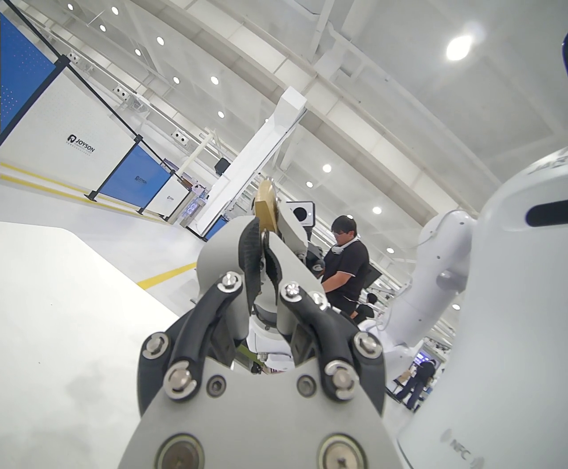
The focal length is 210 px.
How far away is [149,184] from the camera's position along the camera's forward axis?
152.49 inches

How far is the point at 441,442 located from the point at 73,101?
304.3 centimetres

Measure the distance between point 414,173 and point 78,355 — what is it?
490.8cm

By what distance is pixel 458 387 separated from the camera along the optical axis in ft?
0.617

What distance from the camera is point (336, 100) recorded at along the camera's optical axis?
373.0 cm

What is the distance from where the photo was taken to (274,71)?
12.066ft

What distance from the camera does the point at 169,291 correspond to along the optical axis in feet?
7.562

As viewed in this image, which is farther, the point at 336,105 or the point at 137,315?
the point at 336,105

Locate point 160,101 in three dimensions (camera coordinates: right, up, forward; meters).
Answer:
(-3.107, 3.918, 5.927)

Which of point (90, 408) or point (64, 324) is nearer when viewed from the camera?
point (90, 408)

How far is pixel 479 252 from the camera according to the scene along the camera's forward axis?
0.247 meters

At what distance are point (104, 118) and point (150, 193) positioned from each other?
190.0 centimetres

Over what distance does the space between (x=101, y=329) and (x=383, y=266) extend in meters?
7.256

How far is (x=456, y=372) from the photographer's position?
20.3 cm

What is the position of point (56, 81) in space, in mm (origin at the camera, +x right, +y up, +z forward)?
(-1839, 1348, 1632)

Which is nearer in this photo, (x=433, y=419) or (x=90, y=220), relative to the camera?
(x=433, y=419)

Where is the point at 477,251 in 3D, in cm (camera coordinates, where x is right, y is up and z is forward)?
(26.0, -1.8, 24.9)

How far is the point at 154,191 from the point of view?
413.5 centimetres

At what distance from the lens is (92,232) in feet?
6.730

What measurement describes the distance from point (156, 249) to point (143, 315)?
9.529 ft

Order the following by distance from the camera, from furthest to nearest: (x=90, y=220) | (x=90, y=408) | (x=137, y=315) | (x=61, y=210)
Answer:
(x=90, y=220), (x=61, y=210), (x=137, y=315), (x=90, y=408)

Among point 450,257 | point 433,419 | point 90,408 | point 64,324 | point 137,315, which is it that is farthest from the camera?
point 137,315

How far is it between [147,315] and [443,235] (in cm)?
65.4
